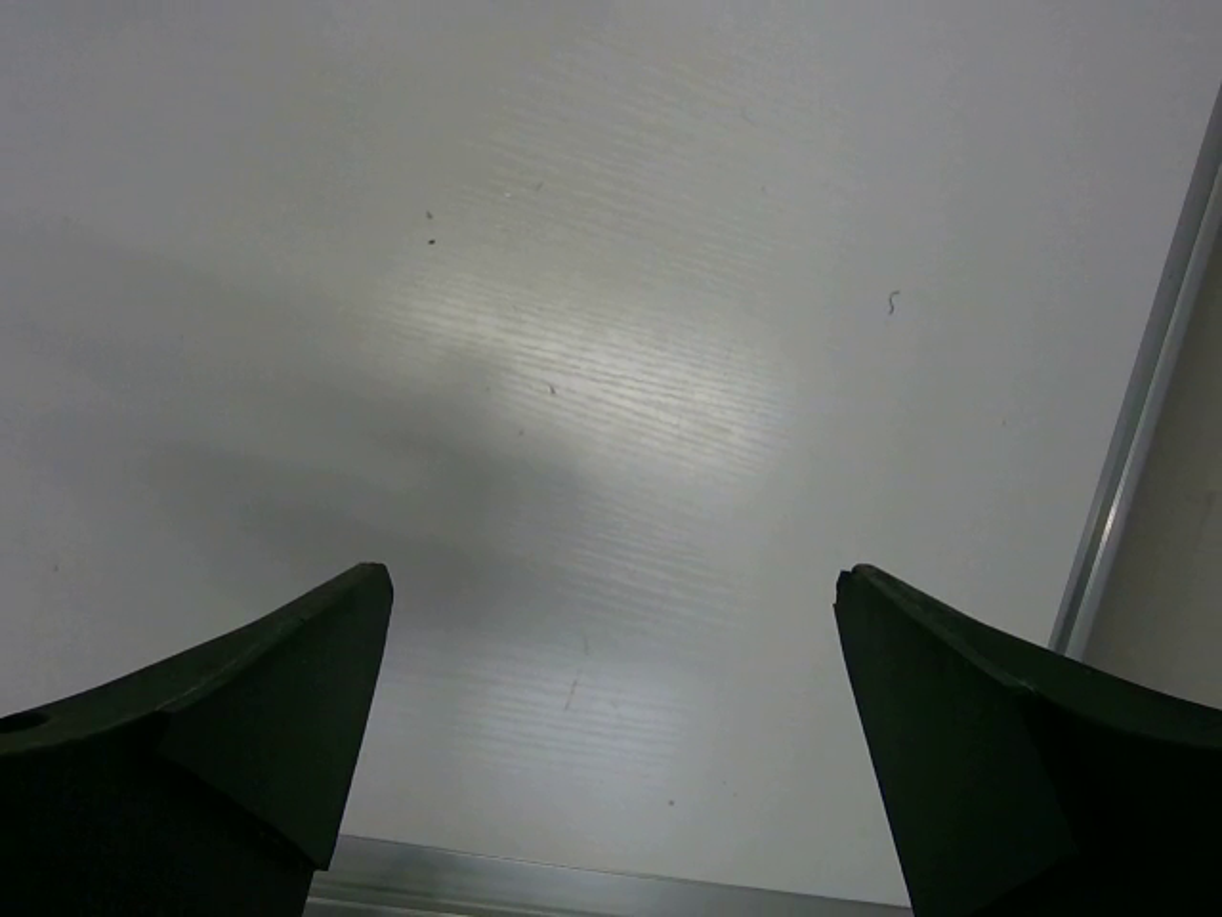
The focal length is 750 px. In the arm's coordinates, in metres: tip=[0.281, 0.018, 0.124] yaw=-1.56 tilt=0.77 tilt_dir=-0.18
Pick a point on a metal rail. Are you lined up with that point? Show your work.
Metal rail: pixel (1146, 383)
Spot straight below the gripper: (546, 486)
Gap right in the image ~ 0.279 m
Gap up in the image ~ 0.039 m
Image right, in the arm's axes = (cos(yaw), sin(yaw)) = (cos(-1.56), sin(-1.56)) = (0.011, -1.000)
Image up, in the arm's axes = (-sin(yaw), cos(yaw)) = (1.000, 0.011)
Move = gap right * image right + gap up * image up = 0.279 * (0.011, -1.000) + 0.039 * (1.000, 0.011) = (0.042, -0.279) m
Goal = tip + move = (0.281, 0.018) + (0.042, -0.279) = (0.323, -0.261) m
Distance to move = sqrt(0.042**2 + (-0.279)**2) = 0.282 m
Lined up (within 0.02 m)? 0.282 >= 0.02, so no
